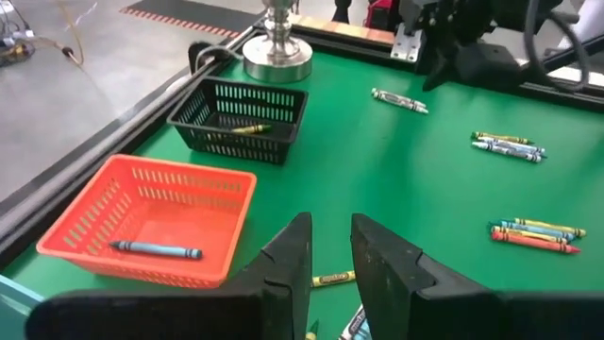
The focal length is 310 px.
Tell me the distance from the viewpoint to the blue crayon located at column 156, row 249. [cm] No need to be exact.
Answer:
29 cm, roughly.
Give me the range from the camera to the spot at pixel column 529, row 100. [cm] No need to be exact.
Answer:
Somewhere near 55 cm.
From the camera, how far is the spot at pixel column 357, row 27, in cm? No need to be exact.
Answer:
Approximately 71 cm.
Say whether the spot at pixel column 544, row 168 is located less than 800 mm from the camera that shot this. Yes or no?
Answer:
Yes.
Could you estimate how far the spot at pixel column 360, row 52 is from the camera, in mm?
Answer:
Its depth is about 613 mm.
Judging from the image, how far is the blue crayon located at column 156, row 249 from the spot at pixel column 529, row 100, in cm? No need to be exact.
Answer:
Straight line: 64 cm.
